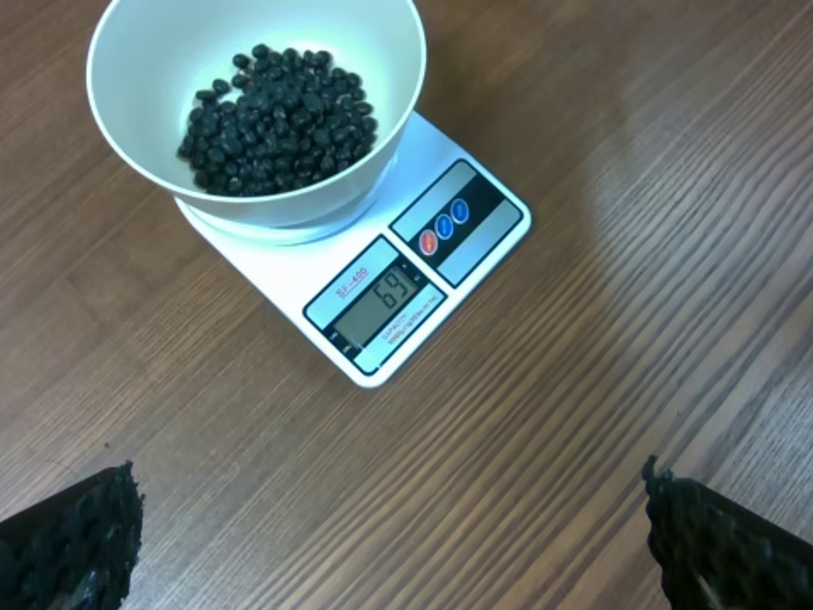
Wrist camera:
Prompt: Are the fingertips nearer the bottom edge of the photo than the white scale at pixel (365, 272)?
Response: yes

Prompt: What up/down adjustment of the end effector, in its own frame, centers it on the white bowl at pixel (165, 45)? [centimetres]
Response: up by 6.9 centimetres

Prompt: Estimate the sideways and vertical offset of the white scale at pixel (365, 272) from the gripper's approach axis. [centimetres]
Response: left by 2.5 centimetres / down by 5.2 centimetres

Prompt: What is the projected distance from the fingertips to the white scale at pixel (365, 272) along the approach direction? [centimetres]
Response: 23.0 centimetres

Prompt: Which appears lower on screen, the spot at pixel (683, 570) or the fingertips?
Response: the spot at pixel (683, 570)

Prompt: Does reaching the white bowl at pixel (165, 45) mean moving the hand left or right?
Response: left

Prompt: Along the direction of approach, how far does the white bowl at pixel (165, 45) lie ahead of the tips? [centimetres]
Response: 27.3 centimetres

